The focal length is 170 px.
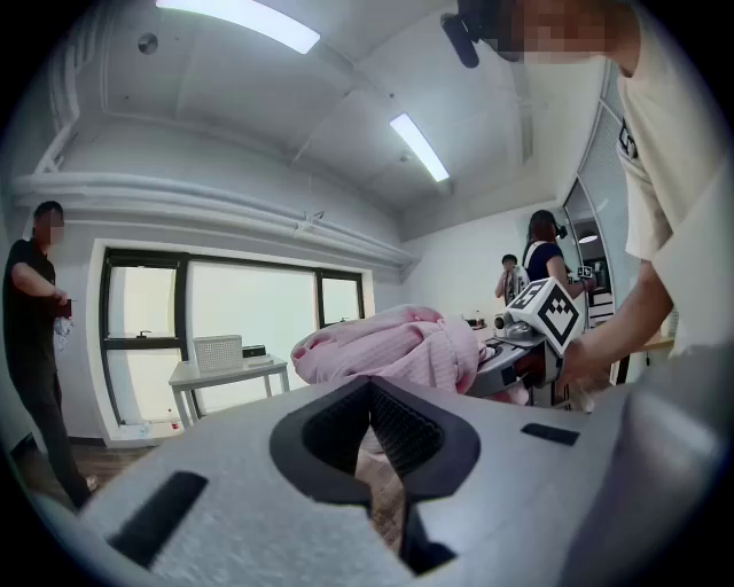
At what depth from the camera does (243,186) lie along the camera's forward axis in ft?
4.75

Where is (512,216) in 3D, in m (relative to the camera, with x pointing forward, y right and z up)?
(2.275, 2.414, 1.290)

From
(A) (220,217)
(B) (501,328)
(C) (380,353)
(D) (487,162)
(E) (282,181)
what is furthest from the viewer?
(D) (487,162)

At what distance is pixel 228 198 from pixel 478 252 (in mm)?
3421

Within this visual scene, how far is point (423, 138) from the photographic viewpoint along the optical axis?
142.4cm

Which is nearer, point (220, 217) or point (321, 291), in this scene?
point (220, 217)

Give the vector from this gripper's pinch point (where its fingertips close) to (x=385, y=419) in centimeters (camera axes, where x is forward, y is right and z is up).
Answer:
(-2.5, 0.2, -1.8)

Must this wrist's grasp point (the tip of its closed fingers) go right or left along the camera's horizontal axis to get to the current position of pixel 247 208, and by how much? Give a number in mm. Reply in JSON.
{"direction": "left", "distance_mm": 985}

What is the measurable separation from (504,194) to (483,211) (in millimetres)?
499

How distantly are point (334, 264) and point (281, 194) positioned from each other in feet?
3.73

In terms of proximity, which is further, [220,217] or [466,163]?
[466,163]

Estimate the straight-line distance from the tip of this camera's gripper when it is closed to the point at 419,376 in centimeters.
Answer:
4.1

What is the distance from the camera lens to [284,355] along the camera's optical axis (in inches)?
79.37

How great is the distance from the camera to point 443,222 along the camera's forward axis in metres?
3.13

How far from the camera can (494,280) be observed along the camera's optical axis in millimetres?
2484

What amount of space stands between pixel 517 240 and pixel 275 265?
11.890ft

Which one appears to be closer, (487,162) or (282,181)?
(282,181)

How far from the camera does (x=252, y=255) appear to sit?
5.356 feet

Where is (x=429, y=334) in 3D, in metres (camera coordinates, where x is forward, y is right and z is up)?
(0.153, 0.057, -0.039)

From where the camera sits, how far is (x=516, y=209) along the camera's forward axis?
7.266 feet

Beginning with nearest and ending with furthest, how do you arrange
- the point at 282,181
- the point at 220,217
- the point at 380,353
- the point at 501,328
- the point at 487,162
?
the point at 380,353 → the point at 501,328 → the point at 220,217 → the point at 282,181 → the point at 487,162

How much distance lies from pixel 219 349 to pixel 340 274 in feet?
6.82

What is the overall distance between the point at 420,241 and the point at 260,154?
312.1 cm

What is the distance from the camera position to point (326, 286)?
2.62m

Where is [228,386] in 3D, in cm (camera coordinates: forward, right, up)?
(145.0, -152.5, -103.4)

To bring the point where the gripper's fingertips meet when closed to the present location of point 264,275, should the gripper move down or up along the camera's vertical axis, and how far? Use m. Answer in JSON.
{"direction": "up", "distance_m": 0.265}

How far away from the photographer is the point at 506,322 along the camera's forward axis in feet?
0.67
